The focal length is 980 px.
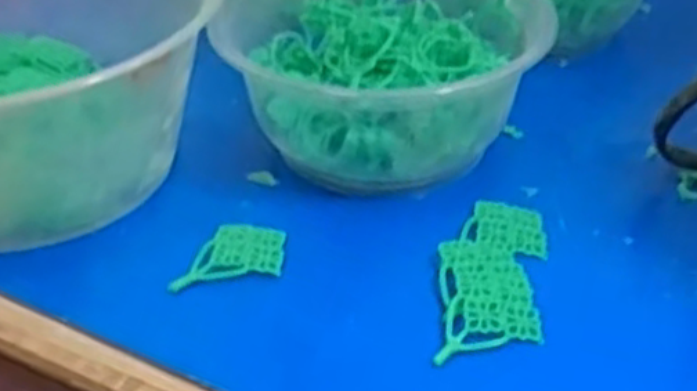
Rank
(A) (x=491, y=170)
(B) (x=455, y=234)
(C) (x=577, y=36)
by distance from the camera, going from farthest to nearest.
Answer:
(C) (x=577, y=36)
(A) (x=491, y=170)
(B) (x=455, y=234)

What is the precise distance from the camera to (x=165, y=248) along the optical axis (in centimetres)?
36.7

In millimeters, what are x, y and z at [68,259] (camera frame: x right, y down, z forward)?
(-102, 23, 362)

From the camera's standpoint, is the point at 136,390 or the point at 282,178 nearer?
the point at 136,390

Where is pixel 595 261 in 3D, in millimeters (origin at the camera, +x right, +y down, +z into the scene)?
(89, 24, 352)

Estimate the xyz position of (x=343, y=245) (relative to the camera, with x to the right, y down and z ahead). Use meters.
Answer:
(-0.002, 0.018, 0.358)

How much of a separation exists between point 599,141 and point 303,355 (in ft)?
0.575

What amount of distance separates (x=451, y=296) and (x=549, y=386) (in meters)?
0.046

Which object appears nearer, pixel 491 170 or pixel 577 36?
pixel 491 170

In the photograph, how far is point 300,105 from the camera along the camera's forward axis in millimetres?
374

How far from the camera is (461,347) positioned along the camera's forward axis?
0.316 metres

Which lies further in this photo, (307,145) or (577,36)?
(577,36)

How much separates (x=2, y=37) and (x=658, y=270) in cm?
29.2

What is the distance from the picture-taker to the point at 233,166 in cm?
40.3

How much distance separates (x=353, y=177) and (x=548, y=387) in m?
0.115

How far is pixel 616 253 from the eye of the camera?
0.356 meters

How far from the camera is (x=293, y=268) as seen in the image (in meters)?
0.348

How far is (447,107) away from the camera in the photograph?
37.2 centimetres

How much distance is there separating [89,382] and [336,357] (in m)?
0.080

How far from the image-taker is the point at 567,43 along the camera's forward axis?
0.466 metres

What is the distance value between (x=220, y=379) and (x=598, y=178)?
0.177 metres

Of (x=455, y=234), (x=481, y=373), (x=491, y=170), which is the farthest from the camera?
(x=491, y=170)

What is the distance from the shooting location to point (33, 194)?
1.151ft
